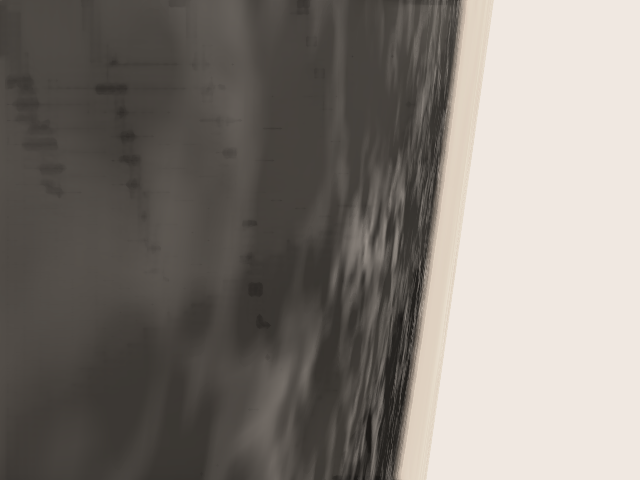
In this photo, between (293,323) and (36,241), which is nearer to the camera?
(36,241)

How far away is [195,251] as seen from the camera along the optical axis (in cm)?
10.5

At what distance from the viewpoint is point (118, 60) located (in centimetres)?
7.6

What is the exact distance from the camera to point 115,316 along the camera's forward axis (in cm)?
8.3

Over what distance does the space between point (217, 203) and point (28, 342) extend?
0.052 m

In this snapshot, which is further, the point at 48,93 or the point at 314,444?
the point at 314,444

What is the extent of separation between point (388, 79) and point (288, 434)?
0.649 ft

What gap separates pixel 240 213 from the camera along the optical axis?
4.89 inches

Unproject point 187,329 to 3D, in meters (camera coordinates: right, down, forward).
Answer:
(-0.027, 0.018, 0.107)

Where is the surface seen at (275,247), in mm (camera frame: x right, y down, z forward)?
(-13, 2, 151)

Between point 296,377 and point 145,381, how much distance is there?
0.340 ft

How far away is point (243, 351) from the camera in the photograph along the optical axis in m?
0.138

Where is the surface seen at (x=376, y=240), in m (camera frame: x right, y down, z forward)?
(0.036, 0.000, 0.331)

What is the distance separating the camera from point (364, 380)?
365mm

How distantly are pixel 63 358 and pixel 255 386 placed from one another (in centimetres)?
8.4

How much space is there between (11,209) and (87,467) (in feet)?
0.145

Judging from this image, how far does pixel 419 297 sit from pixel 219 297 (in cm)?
75.3

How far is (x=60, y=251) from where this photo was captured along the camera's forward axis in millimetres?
70

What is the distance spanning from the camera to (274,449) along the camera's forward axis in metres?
0.177

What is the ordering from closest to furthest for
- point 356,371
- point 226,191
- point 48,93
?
point 48,93 < point 226,191 < point 356,371

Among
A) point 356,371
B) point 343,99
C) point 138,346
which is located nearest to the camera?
point 138,346

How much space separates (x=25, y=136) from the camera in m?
0.062
